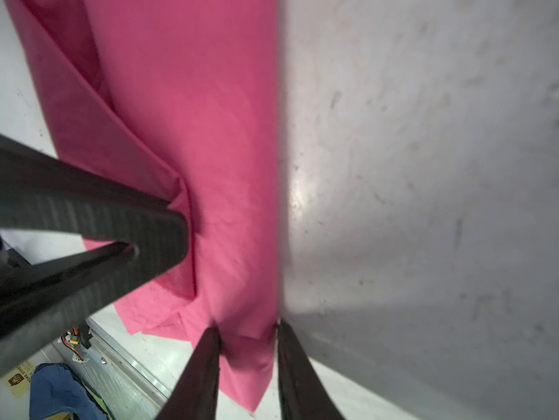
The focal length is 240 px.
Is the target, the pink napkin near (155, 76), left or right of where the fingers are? left
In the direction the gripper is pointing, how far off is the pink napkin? It's 6 mm.
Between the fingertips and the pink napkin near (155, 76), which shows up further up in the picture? The pink napkin near (155, 76) is further up in the picture.
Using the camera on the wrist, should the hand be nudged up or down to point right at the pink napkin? Looks like up.
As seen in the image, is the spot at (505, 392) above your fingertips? No.
